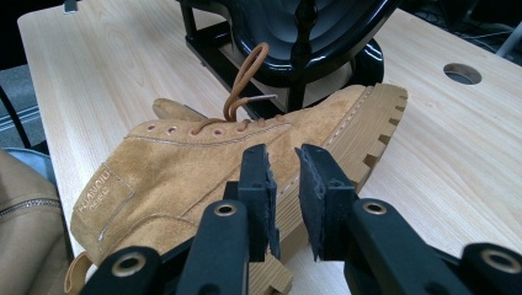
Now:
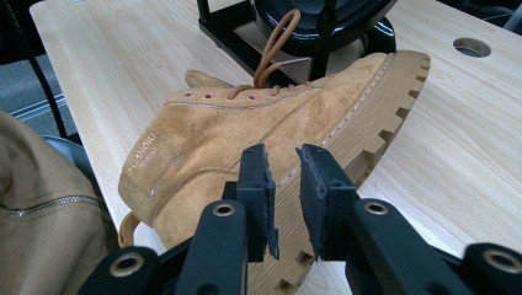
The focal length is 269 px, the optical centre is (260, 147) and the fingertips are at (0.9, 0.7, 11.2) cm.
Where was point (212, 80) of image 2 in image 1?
[180, 111]
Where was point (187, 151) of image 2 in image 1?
[142, 192]
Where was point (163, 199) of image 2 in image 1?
[112, 244]
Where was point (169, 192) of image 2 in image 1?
[118, 237]
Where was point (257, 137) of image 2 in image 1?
[216, 180]
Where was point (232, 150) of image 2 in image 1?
[187, 194]
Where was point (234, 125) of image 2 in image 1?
[195, 164]
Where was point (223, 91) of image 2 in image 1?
[188, 125]
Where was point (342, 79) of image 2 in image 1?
[313, 116]
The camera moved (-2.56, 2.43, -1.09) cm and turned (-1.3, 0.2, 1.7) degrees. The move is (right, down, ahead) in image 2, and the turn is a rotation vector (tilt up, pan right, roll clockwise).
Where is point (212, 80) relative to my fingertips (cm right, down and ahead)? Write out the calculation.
Same point in image 1: (180, 111)
Lens distortion: small
With the camera's turn undone = (180, 111) rotated by (1.3, -0.2, -1.7) degrees = (178, 107)
Parallax in x = 178 - 212 = -34 px
Pixels from centre = 178 - 260 = -82 px
Depth = (focal length × move right - pixels from centre × move ahead) / parallax = (269 × (-2.56) - (-82) × (-1.09)) / (-34) = (-688.64 - 89.38) / (-34) = -778.02 / (-34) = 22.9 cm
Right of the camera = (x - centre x) × depth / focal length = (212 - 260) × 22.9 / 269 = -4.1 cm
Down from the camera = (y - centre y) × depth / focal length = (80 - 147) × 22.9 / 269 = -5.7 cm
Offset = (right, down, depth) - fingertips = (-4.1, -5.7, 22.9) - (0.9, 0.7, 11.2) = (-5.0, -6.4, 11.7) cm
Would closing now pinch that exact spot? no
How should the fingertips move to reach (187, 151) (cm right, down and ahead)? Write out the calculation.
Same point in image 1: (142, 192)
Lens distortion: small
With the camera's turn undone = (142, 192) rotated by (1.3, -0.2, -1.7) degrees = (143, 189)
Parallax in x = 143 - 187 = -44 px
Pixels from centre = 143 - 260 = -117 px
Depth = (focal length × move right - pixels from centre × move ahead) / parallax = (269 × (-2.56) - (-117) × (-1.09)) / (-44) = (-688.64 - 127.53) / (-44) = -816.17 / (-44) = 18.5 cm
Right of the camera = (x - centre x) × depth / focal length = (187 - 260) × 18.5 / 269 = -5.0 cm
Down from the camera = (y - centre y) × depth / focal length = (151 - 147) × 18.5 / 269 = 0.3 cm
Offset = (right, down, depth) - fingertips = (-5.0, 0.3, 18.5) - (0.9, 0.7, 11.2) = (-5.9, -0.4, 7.3) cm
Would closing now pinch that exact spot? no
